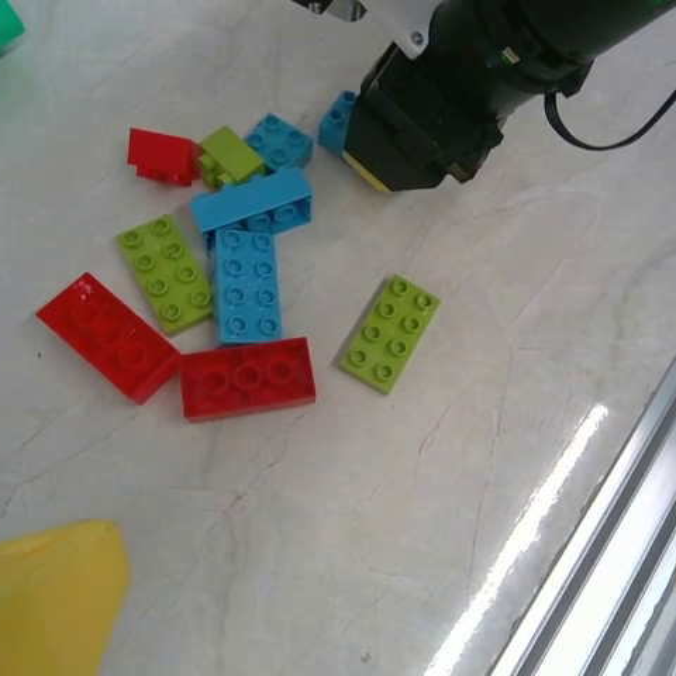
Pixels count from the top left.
<question>Suppose the image were accidentally flipped horizontally. Would the long blue brick @ (x=247, y=295) then show up to the right or left of the red lego @ (x=88, y=316)?
(A) right
(B) left</question>
<answer>B</answer>
<question>If tape were laid horizontally from the left edge of the picture, which would it reach only using more tape, the long blue brick @ (x=247, y=295) or the red lego @ (x=88, y=316)?
(A) the long blue brick
(B) the red lego</question>
<answer>A</answer>
